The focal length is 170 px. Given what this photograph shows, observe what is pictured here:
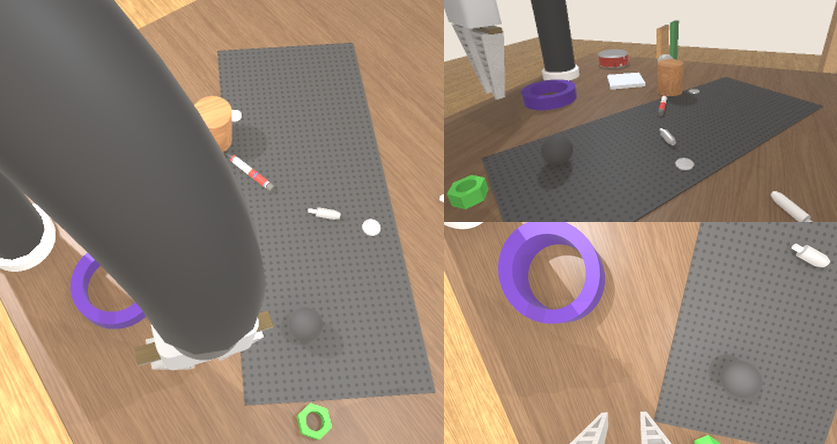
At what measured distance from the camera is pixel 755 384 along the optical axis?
0.16 meters

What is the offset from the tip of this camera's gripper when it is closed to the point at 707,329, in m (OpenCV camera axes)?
(0.092, -0.073, 0.062)

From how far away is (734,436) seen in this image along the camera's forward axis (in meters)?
0.21

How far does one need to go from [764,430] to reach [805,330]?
0.432ft

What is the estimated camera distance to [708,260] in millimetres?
188

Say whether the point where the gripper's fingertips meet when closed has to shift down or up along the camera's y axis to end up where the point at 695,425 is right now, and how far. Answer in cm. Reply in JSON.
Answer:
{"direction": "down", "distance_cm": 4.7}

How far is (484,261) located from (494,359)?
11.7 cm

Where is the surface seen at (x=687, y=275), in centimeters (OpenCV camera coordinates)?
(5.5, -6.7, 19.2)

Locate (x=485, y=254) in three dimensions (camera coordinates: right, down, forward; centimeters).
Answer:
(-18.0, -9.1, 19.2)

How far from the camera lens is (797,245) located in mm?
177

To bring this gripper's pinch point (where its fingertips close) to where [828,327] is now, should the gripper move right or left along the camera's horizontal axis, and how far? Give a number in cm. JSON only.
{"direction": "right", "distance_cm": 23.3}

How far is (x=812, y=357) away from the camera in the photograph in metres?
0.20

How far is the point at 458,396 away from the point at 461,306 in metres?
1.51

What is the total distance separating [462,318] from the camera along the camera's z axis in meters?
1.11

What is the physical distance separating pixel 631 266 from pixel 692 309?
0.09 meters

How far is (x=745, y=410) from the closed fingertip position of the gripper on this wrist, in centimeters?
16.1

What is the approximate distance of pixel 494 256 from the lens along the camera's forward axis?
19.2 centimetres

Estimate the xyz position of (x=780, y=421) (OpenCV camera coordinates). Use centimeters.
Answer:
(17.3, 11.0, 20.4)

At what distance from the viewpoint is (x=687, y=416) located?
20.5cm

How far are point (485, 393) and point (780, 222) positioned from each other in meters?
1.67

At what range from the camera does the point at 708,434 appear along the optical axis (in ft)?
0.69

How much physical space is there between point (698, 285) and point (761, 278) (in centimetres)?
7.2
